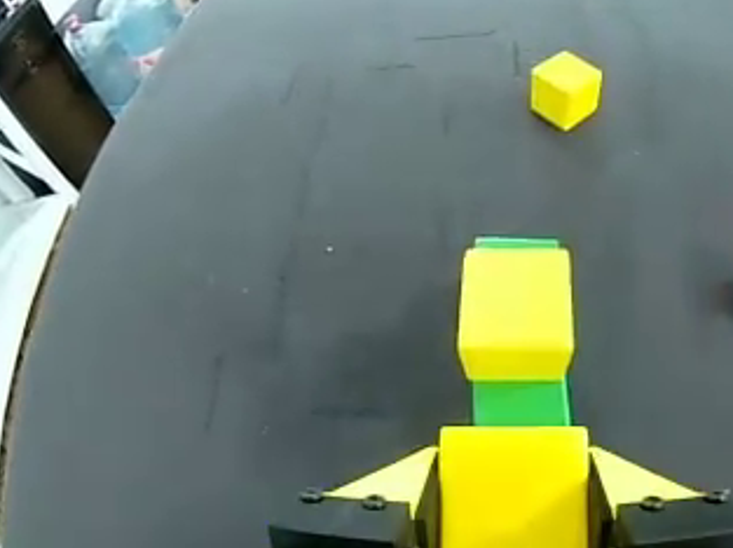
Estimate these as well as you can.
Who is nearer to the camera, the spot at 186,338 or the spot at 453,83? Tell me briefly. The spot at 186,338 is closer.
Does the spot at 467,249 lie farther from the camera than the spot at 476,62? no
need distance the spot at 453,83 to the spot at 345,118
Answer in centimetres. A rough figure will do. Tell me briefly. Close to 8 cm.
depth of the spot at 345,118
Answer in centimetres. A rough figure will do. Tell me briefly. Somewhere near 31 cm.
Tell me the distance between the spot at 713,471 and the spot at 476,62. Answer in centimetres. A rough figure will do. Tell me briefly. Roughly 29 cm in a straight line.
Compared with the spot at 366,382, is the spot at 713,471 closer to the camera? yes
